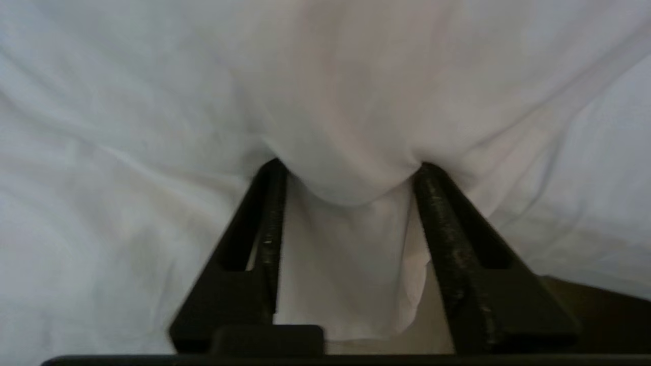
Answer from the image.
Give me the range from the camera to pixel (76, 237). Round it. Approximately 16 cm.
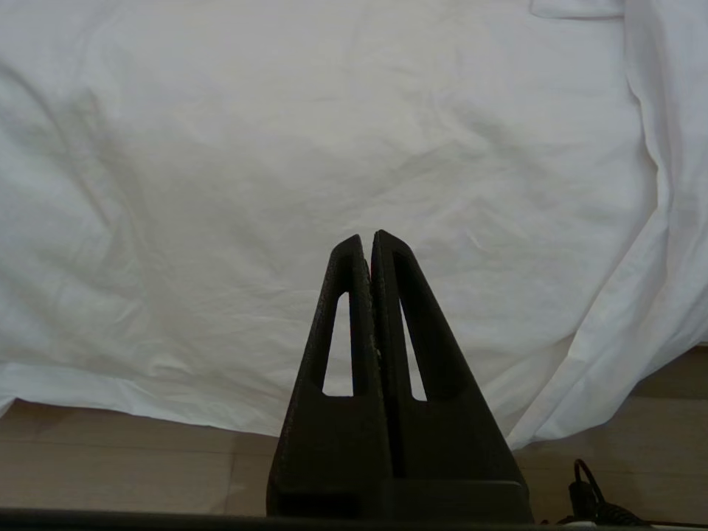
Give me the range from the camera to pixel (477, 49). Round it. Approximately 40 cm.
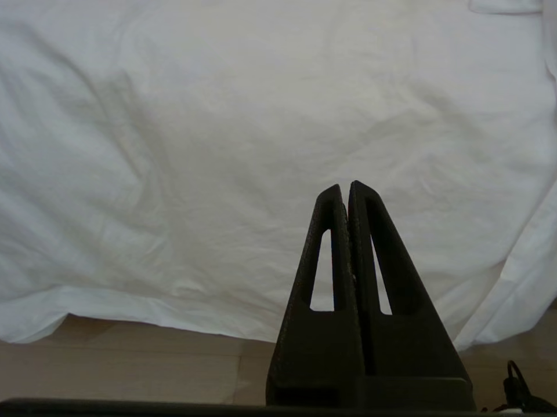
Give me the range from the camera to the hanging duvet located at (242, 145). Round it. Approximately 40 cm.
